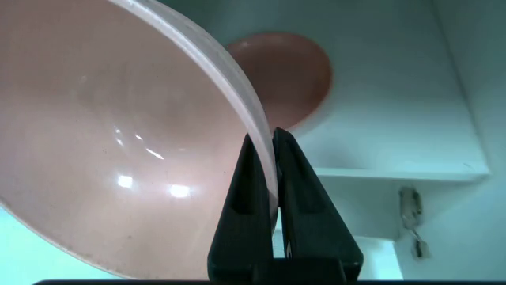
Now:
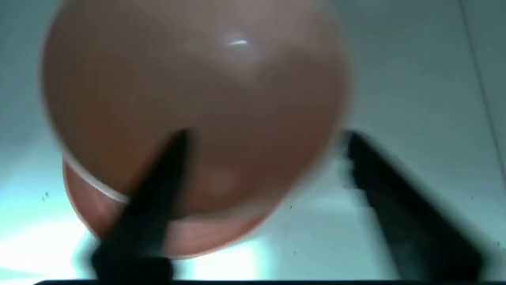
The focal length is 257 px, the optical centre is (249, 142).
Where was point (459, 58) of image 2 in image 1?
[420, 22]
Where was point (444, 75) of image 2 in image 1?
[412, 32]
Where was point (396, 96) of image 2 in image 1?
[384, 46]
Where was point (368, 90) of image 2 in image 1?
[366, 45]
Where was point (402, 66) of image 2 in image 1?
[385, 31]
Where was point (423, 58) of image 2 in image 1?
[398, 25]
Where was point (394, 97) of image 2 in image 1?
[382, 47]
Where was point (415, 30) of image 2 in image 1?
[393, 11]
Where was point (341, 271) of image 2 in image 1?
[359, 130]
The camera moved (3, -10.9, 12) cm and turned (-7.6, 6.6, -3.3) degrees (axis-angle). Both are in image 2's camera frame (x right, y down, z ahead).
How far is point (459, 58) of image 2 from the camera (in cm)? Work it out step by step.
Same point in image 1: (420, 22)
Lens distortion: too large to triangulate
Depth: about 16.6 cm
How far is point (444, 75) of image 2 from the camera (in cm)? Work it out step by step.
Same point in image 1: (412, 32)
Lens distortion: small
With the camera's turn undone = (412, 32) rotated by (7.6, -6.6, 3.3) degrees = (389, 7)
Disparity in y = 7 - 75 = -68 px
Pixels from centre = 7 - 142 = -135 px
Depth = (focal length * move down - pixels from centre * move ahead) / disparity = (257 * (-10.9) - (-135) * 12) / (-68) = (-2801.3 - (-1620)) / (-68) = -1181.3 / (-68) = 17.4 cm
